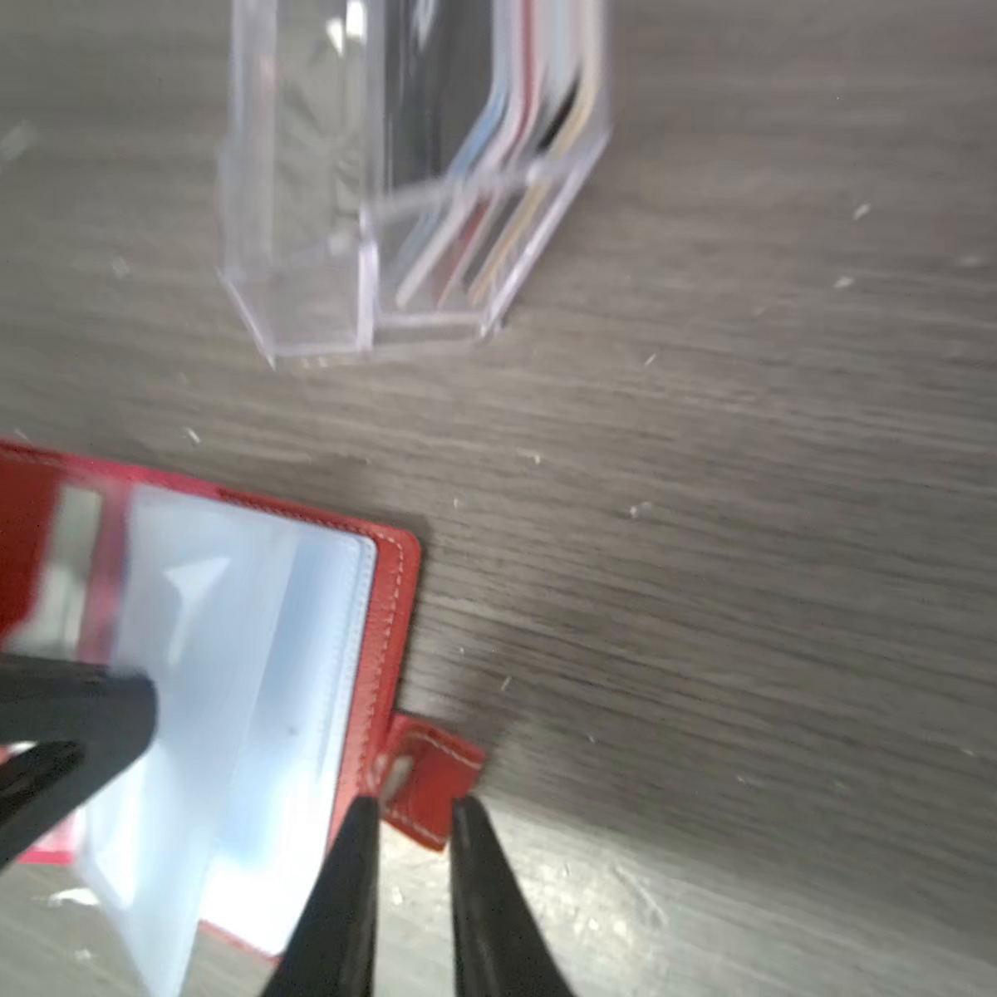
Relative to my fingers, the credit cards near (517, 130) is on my right.
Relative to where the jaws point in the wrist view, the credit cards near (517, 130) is 9.5 centimeters up.
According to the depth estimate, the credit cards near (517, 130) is 6.9 centimeters from the camera.
